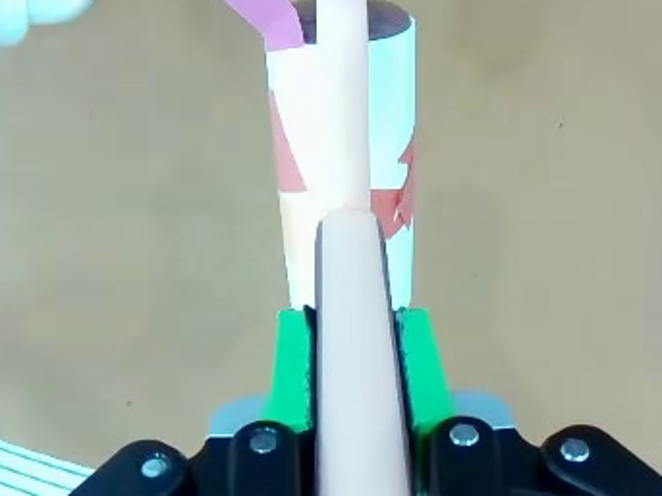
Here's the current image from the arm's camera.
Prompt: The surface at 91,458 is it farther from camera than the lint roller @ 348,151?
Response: Yes.

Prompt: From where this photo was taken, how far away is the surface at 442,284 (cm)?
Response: Around 41.7 centimeters.

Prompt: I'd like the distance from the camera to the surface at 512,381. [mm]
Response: Roughly 435 millimeters.

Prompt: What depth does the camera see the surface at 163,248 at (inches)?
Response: 17.6 inches from the camera.

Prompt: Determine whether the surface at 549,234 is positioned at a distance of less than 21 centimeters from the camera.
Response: No.

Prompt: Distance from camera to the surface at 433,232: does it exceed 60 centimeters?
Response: No.

